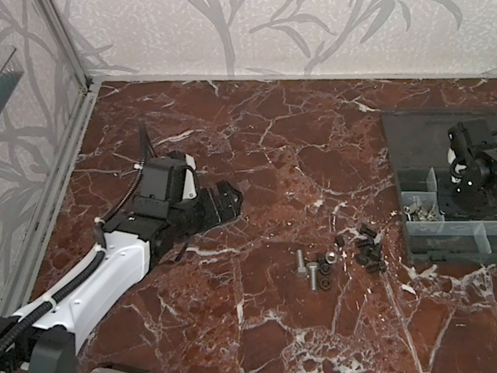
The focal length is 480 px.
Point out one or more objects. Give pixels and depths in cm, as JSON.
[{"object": "pile of screws and nuts", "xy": [319, 277], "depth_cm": 89.4}, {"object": "silver wing nut in box", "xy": [417, 211], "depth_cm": 96.4}, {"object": "black socket screw", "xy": [369, 249], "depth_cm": 93.2}]
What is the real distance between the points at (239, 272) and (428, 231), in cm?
38.3
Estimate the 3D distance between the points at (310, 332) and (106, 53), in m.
0.834
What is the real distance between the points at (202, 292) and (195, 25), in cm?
61.7
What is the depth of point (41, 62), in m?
1.096
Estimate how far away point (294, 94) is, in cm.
121.1
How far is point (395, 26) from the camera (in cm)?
116.5
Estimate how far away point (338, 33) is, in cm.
117.9
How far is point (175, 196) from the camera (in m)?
0.711
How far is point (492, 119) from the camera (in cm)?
115.9
